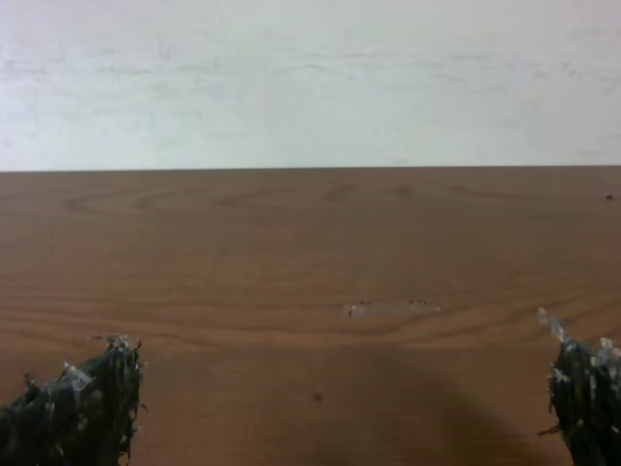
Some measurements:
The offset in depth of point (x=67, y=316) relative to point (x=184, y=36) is -17.3 cm.
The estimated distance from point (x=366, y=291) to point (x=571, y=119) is 42.8 cm.
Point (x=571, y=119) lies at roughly 57.0 cm from the camera.
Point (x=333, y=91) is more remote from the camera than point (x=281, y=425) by 29.6 cm.
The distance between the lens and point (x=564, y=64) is 53.4 cm.
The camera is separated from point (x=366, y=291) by 38.0 cm.
